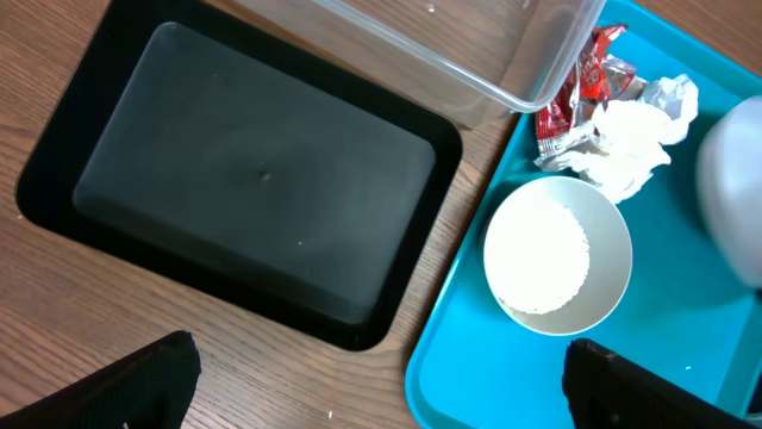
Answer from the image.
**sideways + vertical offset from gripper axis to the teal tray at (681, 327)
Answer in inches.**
To center the teal tray at (681, 327) on the tool axis, the gripper moves 10.9 in to the right and 6.9 in down.

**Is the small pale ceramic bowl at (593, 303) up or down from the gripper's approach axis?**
For pointing at the small pale ceramic bowl at (593, 303), the required vertical shift in the gripper frame is down.

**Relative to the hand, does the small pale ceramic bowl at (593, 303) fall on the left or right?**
With the gripper as reference, the small pale ceramic bowl at (593, 303) sits to the right.

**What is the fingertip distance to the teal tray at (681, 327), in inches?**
The distance separating the teal tray at (681, 327) from the fingertips is 15.2 in.

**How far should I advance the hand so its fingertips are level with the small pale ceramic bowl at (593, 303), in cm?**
The along-axis distance from the fingertips to the small pale ceramic bowl at (593, 303) works out to 17.7 cm.

